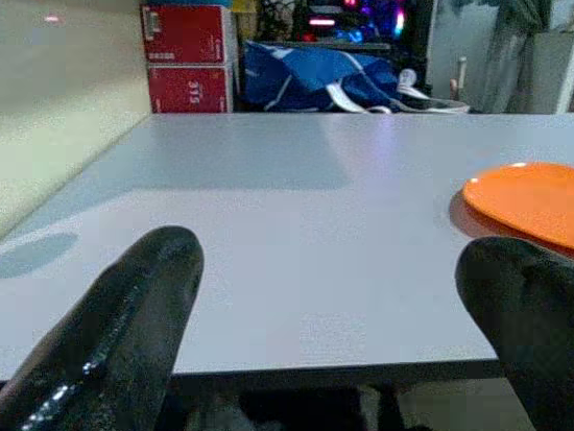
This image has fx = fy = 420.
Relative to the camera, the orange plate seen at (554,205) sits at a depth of 42.7 cm.
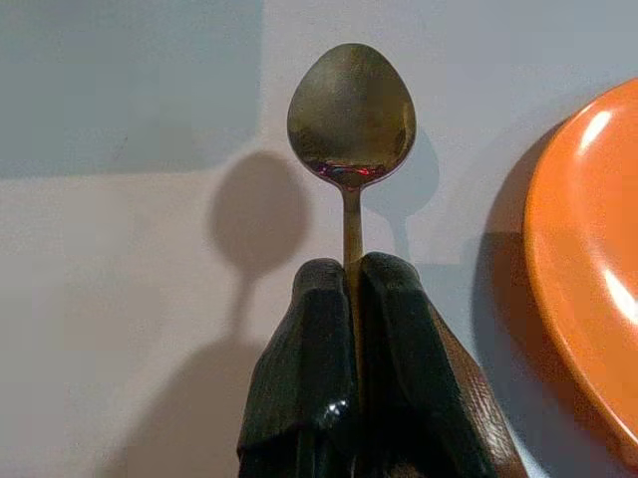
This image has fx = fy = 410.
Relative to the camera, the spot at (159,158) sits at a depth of 17.5 cm.
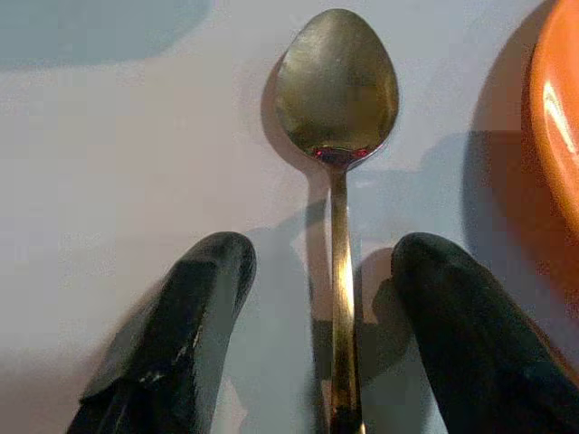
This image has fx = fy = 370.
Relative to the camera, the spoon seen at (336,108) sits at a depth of 11.6 cm.
